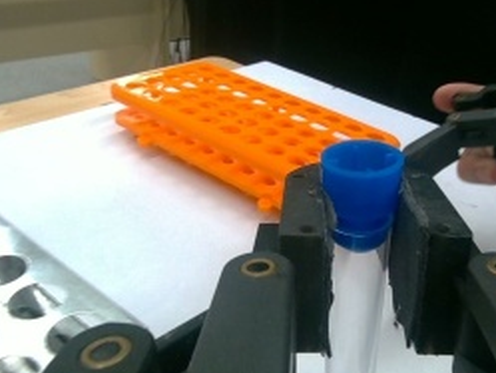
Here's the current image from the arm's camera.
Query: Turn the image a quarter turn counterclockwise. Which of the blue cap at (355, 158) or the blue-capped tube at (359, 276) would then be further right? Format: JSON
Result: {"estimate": "the blue-capped tube"}
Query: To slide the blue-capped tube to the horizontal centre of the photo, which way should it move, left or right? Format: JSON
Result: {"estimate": "left"}
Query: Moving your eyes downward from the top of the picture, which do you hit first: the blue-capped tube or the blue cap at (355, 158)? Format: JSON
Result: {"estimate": "the blue cap"}
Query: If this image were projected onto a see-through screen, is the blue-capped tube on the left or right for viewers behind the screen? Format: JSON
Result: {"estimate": "left"}
